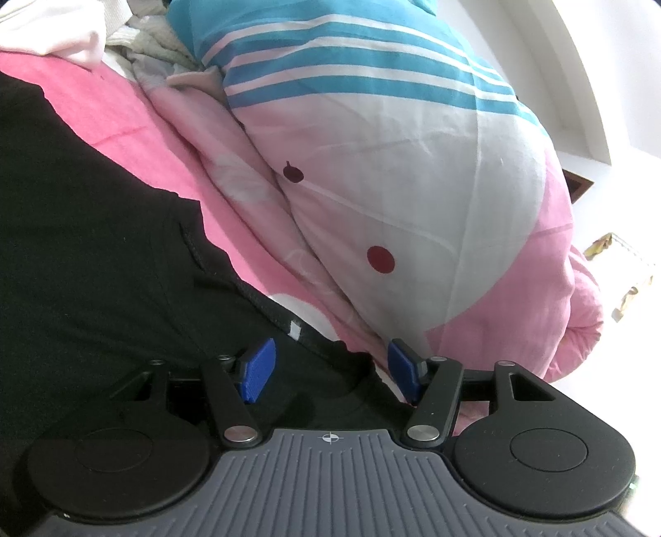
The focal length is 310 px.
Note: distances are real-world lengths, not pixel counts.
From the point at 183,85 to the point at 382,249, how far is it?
24.6 cm

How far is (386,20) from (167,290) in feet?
0.77

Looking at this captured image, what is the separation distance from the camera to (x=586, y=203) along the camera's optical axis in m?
1.48

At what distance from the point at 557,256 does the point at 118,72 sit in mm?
413

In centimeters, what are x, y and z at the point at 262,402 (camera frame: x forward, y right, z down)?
(13.5, -3.3, 6.2)

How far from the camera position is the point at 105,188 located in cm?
12.0

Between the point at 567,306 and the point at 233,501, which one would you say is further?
the point at 567,306

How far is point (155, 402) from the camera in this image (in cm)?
6.7

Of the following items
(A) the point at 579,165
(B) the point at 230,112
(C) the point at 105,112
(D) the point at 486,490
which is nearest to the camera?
(D) the point at 486,490

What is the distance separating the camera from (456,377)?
8.6 centimetres

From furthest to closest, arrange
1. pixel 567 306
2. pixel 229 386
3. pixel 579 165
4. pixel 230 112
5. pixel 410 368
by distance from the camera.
1. pixel 579 165
2. pixel 230 112
3. pixel 567 306
4. pixel 410 368
5. pixel 229 386

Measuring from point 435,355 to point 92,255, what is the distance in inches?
9.21

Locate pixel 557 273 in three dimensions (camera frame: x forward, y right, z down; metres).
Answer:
(0.179, 0.161, 0.001)

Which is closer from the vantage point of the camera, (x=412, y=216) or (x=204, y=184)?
(x=412, y=216)

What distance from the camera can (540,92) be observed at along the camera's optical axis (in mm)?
1909

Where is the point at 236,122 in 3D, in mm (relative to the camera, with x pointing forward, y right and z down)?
(241, -84, -132)

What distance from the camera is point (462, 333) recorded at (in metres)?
0.21

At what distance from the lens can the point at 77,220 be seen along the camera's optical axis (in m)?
0.10

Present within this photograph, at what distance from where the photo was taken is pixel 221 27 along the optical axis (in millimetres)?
197

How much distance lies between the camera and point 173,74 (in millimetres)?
238

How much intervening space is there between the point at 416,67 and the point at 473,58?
0.242 ft

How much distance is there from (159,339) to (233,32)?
24.2cm

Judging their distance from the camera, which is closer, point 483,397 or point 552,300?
point 483,397
